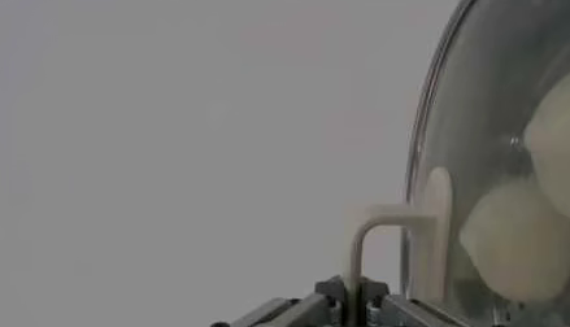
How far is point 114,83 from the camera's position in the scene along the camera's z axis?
48.9cm

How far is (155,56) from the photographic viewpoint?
1.574 ft

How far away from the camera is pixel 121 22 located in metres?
0.479

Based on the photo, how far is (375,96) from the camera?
18.61 inches

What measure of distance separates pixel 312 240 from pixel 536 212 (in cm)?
28.8

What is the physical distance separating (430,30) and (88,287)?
0.496 metres

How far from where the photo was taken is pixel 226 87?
0.475m

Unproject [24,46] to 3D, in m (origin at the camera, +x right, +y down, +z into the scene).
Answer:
(-0.282, -0.127, 0.496)

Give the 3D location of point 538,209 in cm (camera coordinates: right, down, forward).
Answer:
(14.5, 2.6, 23.1)

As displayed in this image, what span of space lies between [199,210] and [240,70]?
16.4cm

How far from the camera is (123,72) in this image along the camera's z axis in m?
0.486

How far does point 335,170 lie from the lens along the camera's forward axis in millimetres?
480

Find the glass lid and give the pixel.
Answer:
[460, 87]

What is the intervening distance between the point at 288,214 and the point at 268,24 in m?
0.209

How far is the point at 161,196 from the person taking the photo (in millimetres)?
502
